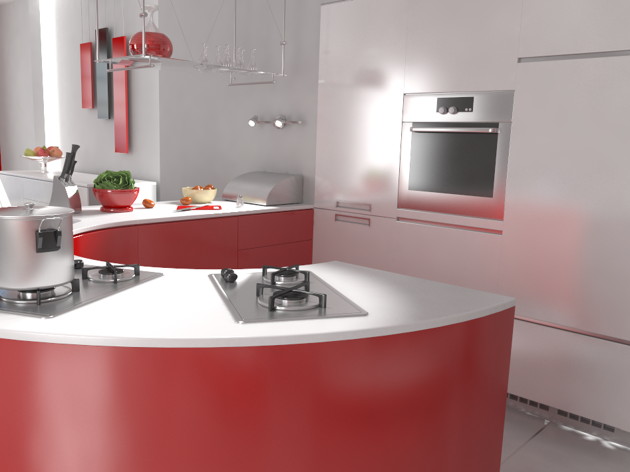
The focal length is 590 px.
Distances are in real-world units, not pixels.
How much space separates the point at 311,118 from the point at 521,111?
1.29 m

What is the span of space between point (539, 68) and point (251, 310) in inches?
76.2

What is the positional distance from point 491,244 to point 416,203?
462 millimetres

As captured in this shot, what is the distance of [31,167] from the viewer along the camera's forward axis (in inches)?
246

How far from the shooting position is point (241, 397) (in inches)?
45.8

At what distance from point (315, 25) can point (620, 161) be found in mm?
1852

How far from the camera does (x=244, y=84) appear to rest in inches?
139

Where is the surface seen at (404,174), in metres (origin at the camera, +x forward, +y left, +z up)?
(3.12, -0.47, 0.32)

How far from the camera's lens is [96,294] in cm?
139

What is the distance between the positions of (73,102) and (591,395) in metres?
5.34

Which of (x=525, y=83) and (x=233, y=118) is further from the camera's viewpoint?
(x=233, y=118)

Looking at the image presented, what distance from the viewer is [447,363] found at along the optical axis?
1350mm

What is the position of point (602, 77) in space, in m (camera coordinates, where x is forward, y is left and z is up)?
(2.44, -1.18, 0.65)

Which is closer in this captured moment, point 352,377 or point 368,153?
point 352,377

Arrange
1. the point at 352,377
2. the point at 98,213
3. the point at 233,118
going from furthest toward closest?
the point at 233,118, the point at 98,213, the point at 352,377

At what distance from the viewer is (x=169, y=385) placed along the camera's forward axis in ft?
3.73

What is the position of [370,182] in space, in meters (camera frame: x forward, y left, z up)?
(3.28, -0.31, 0.30)

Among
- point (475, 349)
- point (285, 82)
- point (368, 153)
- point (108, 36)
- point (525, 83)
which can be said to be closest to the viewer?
point (475, 349)

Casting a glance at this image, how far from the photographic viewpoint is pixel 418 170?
306 centimetres

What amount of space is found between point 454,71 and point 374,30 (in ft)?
1.80

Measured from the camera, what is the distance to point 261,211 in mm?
3261

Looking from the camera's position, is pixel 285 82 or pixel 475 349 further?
pixel 285 82

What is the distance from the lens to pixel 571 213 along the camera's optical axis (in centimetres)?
257
